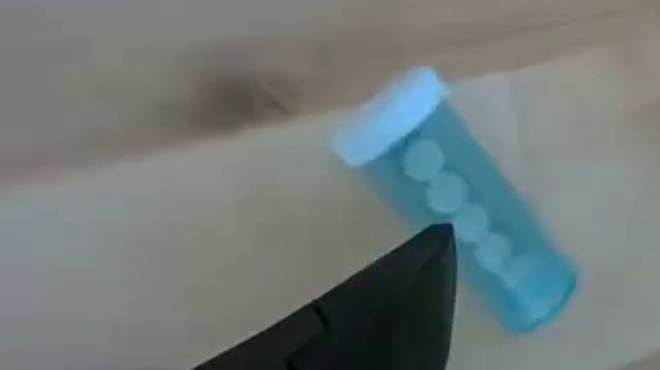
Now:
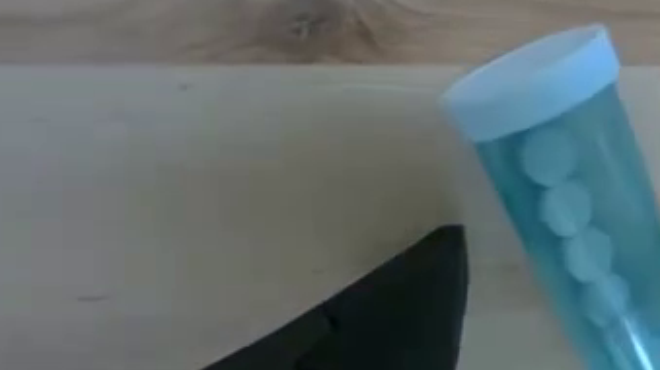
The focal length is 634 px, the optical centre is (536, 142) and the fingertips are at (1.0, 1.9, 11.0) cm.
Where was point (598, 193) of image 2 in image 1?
[469, 176]
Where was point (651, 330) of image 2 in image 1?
[530, 268]
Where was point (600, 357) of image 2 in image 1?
[495, 295]
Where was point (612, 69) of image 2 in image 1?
[439, 93]
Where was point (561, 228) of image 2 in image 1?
[442, 208]
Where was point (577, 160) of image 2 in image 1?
[445, 157]
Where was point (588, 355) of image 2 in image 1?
[486, 294]
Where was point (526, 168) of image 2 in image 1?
[407, 171]
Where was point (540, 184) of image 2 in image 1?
[420, 180]
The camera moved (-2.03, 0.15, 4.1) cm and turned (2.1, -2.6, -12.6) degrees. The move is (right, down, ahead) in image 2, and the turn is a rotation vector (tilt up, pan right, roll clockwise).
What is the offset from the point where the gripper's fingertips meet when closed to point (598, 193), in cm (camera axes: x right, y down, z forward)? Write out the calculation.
Same point in image 1: (469, 176)
Lens distortion: small
Without the rotation = (469, 176) rotated by (-2.1, 2.6, 12.6) degrees = (489, 187)
Shift in x = 489 - 598 = -109 px
Pixels from centre = 489 - 536 = -47 px
Depth = (focal length * move right - pixels from centre * move ahead) / shift = (634 * (-2.03) - (-47) * 4.1) / (-109) = (-1287.02 - (-192.7)) / (-109) = -1094.32 / (-109) = 10.0 cm
Right of the camera = (x - centre x) * depth / focal length = (598 - 536) * 10.0 / 634 = 1.0 cm
Down from the camera = (y - centre y) * depth / focal length = (193 - 142) * 10.0 / 634 = 0.8 cm
From the fingertips = (right, down, depth) - fingertips = (1.0, 0.8, 10.0) - (1.0, 1.9, 11.0) = (0.0, -1.1, -1.0) cm
Between the fingers? maybe
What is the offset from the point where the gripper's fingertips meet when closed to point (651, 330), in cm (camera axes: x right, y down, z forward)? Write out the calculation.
Same point in image 1: (530, 268)
Lens distortion: small
Without the rotation = (530, 268) rotated by (-2.1, 2.6, 12.6) degrees = (528, 291)
Shift in x = 528 - 651 = -123 px
Pixels from centre = 528 - 536 = -8 px
Depth = (focal length * move right - pixels from centre * move ahead) / shift = (634 * (-2.03) - (-8) * 4.1) / (-123) = (-1287.02 - (-32.8)) / (-123) = -1254.22 / (-123) = 10.2 cm
Right of the camera = (x - centre x) * depth / focal length = (651 - 536) * 10.2 / 634 = 1.9 cm
Down from the camera = (y - centre y) * depth / focal length = (330 - 142) * 10.2 / 634 = 3.0 cm
From the fingertips = (right, down, depth) - fingertips = (1.9, 3.0, 10.2) - (1.0, 1.9, 11.0) = (0.9, 1.1, -0.8) cm
Between the fingers? yes
